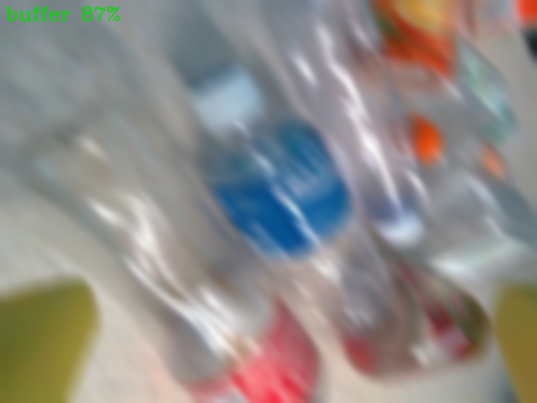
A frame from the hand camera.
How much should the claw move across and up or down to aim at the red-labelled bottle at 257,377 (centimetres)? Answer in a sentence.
Move the gripper 1.5 centimeters to the left and 9.1 centimeters down.

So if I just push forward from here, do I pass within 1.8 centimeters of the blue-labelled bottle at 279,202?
No.

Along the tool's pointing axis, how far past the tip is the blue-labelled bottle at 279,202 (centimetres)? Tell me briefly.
8.3 centimeters along the approach axis.

